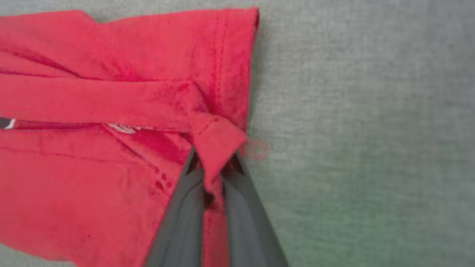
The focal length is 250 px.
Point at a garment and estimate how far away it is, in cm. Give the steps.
Pixel: (65, 103)
Edge pixels: (74, 11), (74, 262)
Span in the image = 262 - 11 = 251 px
Physical span ≈ 13.4 cm
Distance = focal length * physical span / span in the image = 250 * 13.4 / 251 = 13.3 cm
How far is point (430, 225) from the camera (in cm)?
8.5
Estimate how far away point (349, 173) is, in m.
0.095
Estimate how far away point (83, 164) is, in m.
0.126
